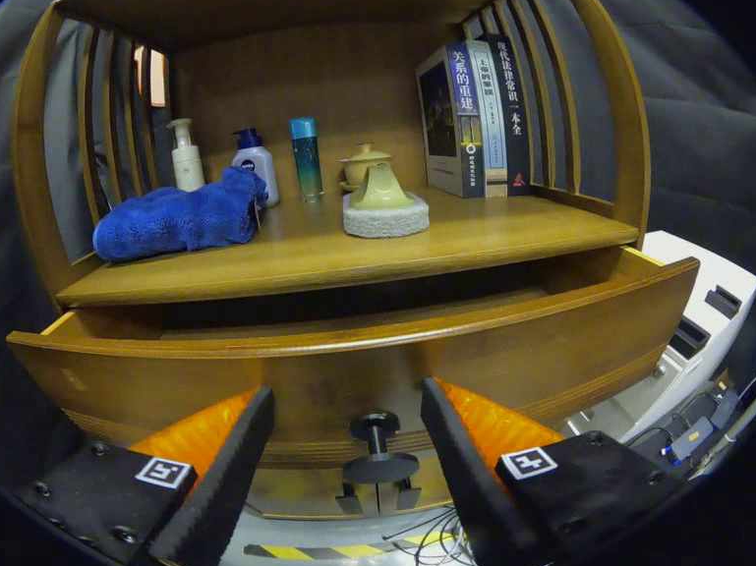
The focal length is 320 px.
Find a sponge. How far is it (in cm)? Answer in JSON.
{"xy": [389, 221], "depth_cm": 26.0}
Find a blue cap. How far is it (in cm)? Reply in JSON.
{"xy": [302, 123], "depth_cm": 42.1}
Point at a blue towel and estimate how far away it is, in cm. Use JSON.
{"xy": [171, 221], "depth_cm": 25.6}
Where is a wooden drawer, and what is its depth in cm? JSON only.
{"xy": [543, 331], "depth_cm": 13.5}
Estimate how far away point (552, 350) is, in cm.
14.0
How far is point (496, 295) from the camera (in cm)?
37.3
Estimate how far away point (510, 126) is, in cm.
34.8
